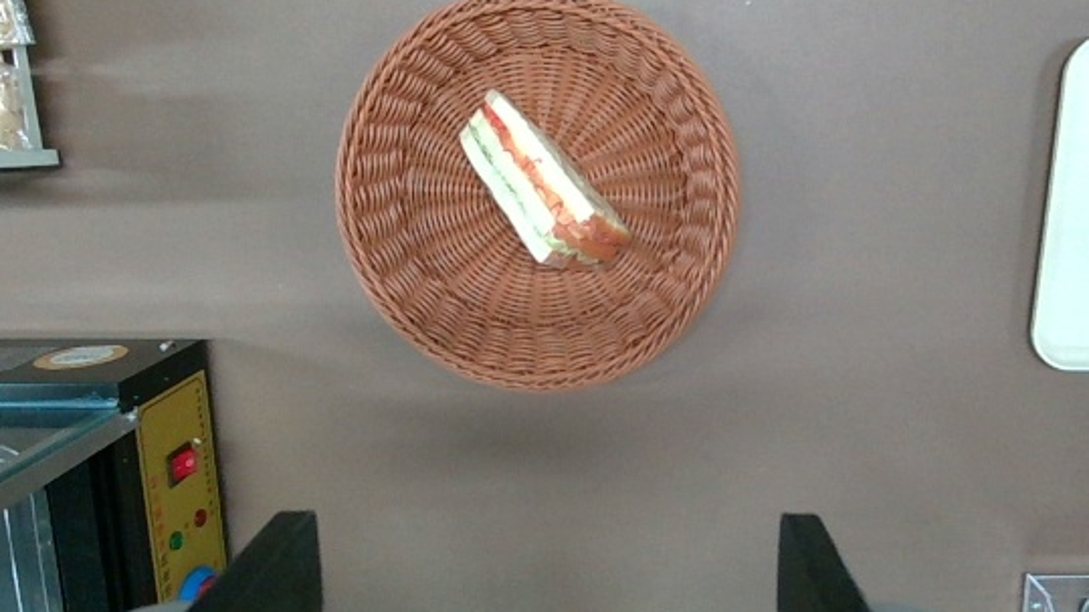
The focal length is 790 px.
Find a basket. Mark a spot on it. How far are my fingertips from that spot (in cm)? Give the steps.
Where the fingertips would meet: at (555, 526), depth ≈ 16.3 cm
Basket: at (397, 245), depth ≈ 60.6 cm
Ahead = object depth - fingertip depth = 60.6 - 16.3 = 44.3 cm
Right of the fingertips ≈ -15.6 cm
Down from the fingertips ≈ -7.5 cm
Distance = sqrt(ahead^2 + right^2 + down^2) = sqrt(44.3^2 + (-15.6)^2 + (-7.5)^2) = 47.6 cm
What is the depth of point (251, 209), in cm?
62.8
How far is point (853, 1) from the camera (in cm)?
59.0
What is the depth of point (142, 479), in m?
0.55
